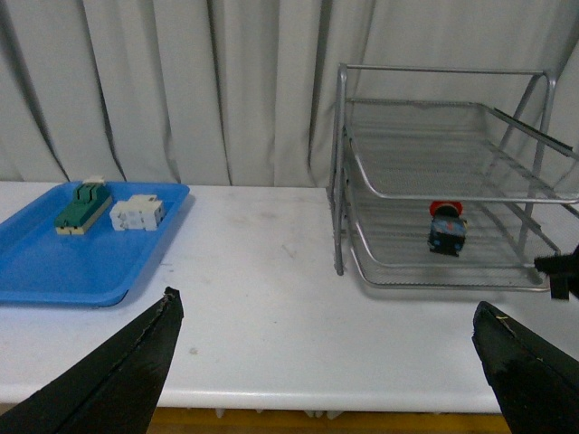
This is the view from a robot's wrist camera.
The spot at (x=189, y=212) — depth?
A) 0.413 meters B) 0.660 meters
B
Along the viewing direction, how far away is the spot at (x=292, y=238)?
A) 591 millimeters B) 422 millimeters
A
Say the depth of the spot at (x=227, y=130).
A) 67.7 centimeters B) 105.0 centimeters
A
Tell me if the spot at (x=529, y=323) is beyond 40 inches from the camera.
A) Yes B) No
B
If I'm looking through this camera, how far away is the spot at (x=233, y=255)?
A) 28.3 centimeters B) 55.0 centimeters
B
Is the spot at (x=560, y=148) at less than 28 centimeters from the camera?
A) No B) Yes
A
